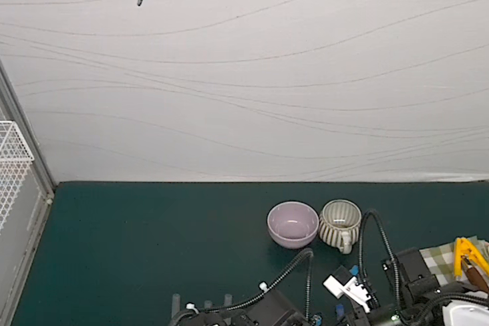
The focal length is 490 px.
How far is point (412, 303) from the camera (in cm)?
72.1
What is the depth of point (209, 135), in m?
1.17
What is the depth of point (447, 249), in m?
1.09
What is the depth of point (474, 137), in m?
1.18
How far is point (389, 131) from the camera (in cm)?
116.1
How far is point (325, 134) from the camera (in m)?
1.18
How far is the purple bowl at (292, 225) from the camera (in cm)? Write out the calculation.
Edges: (266, 225), (318, 225)
True size: about 11.7 cm
Size in pixels = 318 - 266 = 52 px
Distance from the camera = focal length * true size / size in pixels = 490 * 11.7 / 52 = 110.2 cm
